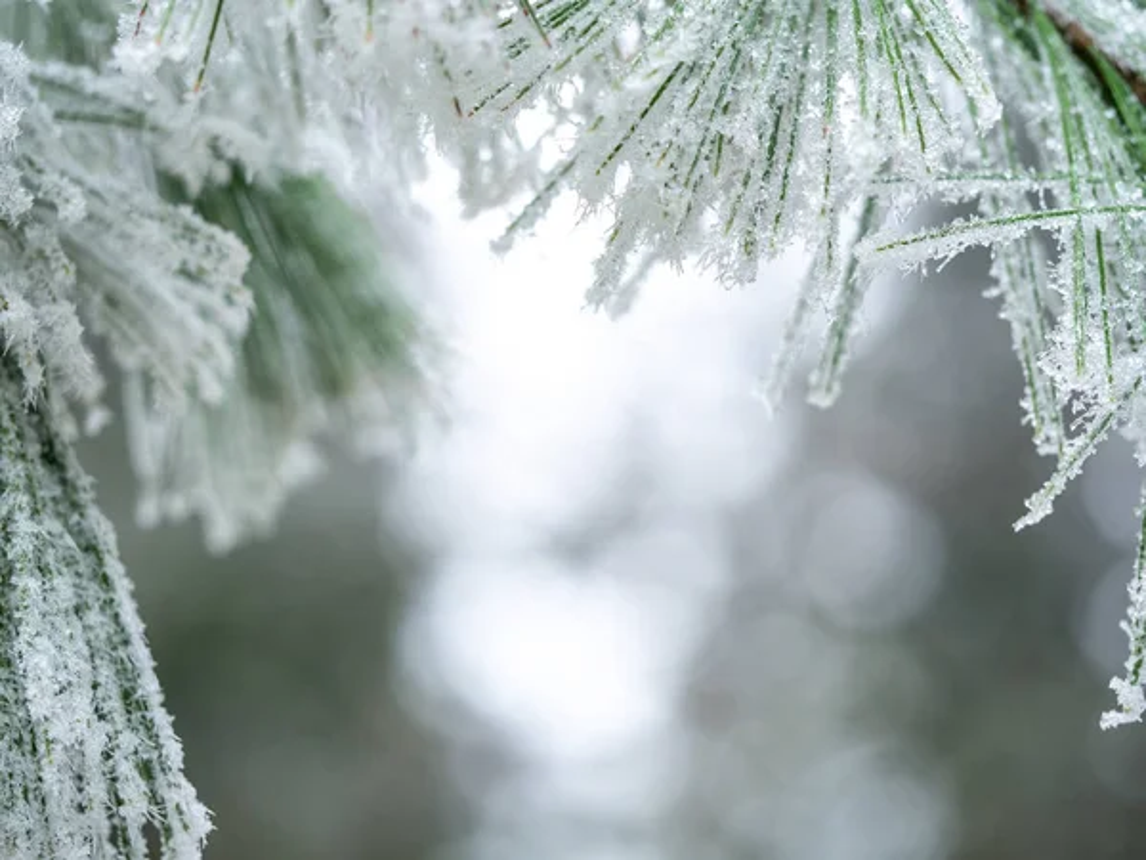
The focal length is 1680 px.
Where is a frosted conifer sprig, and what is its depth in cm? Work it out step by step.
Pixel: (283, 364)
Edge pixels: (207, 539), (356, 211)
Size in the image = √((356 − 207)² + (539 − 211)²) = 360 px
True size ≈ 9.0 cm
Distance = focal length × true size ÷ size in the image = 1680 × 9.0 ÷ 360 = 42.0 cm
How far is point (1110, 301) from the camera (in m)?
0.28
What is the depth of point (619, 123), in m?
0.27
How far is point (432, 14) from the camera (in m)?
0.26
